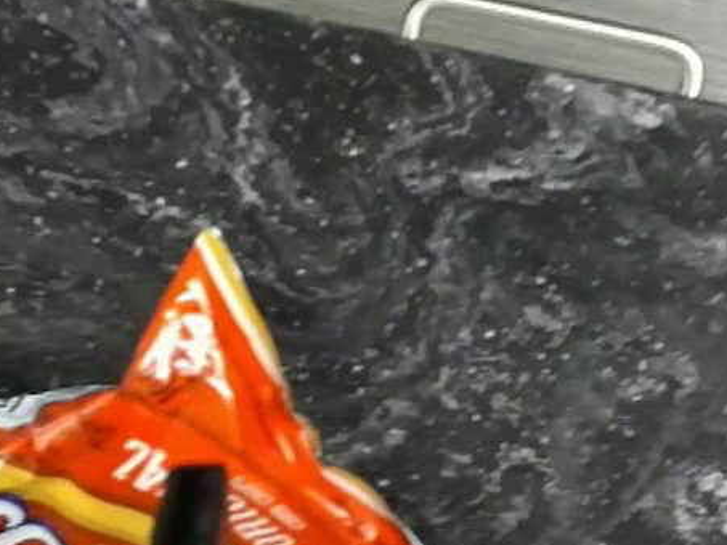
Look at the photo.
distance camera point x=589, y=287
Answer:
The depth is 0.316 metres.
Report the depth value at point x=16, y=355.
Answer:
Roughly 0.341 metres.
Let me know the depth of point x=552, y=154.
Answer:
I'd estimate 0.312 metres.
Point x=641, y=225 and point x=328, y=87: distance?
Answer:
About 0.089 metres apart.
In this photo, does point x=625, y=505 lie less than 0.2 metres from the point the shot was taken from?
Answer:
no
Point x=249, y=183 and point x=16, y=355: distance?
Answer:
~0.087 metres
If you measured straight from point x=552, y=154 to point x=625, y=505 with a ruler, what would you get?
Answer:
Approximately 0.099 metres.
